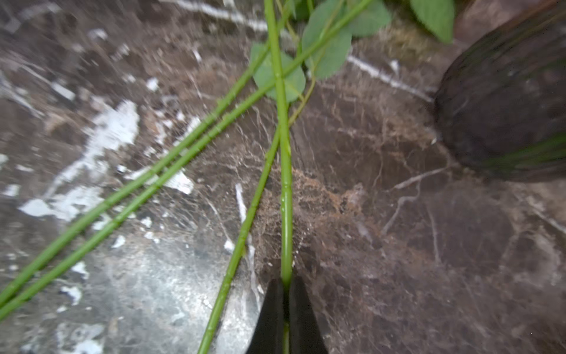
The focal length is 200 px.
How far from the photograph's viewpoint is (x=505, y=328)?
0.144m

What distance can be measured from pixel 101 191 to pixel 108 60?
9.9 centimetres

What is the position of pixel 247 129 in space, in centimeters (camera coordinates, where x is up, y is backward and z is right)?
(3.5, -15.6, -2.6)

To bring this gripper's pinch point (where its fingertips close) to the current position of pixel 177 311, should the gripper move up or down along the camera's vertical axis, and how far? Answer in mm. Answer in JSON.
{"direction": "down", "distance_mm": 36}

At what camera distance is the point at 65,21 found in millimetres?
163

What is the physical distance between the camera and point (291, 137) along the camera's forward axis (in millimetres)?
157

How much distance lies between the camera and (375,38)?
171 millimetres

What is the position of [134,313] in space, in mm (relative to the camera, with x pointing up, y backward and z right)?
(-88, -137, -101)

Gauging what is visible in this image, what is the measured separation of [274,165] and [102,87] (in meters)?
0.149

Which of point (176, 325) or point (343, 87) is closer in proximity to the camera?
point (176, 325)

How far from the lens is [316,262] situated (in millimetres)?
145

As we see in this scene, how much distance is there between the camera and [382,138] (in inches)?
6.26

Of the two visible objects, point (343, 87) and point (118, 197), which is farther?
point (343, 87)

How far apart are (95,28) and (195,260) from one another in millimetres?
195

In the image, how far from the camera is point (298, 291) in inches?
3.22

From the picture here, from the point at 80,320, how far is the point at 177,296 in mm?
66

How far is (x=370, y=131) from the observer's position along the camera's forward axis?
16.0 centimetres

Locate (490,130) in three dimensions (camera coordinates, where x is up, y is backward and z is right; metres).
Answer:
(0.028, -0.125, 0.133)

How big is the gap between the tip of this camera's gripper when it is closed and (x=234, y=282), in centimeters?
6.0

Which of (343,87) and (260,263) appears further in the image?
(343,87)

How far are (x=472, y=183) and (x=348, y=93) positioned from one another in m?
0.119

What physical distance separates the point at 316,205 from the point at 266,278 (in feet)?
0.200

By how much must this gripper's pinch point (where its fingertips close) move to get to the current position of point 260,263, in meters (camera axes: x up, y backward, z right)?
(-0.008, -0.048, -0.016)

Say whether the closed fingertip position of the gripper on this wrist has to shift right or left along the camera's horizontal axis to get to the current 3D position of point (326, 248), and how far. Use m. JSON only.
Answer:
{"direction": "right", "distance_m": 0.033}

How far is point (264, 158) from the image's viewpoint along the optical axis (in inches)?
6.05
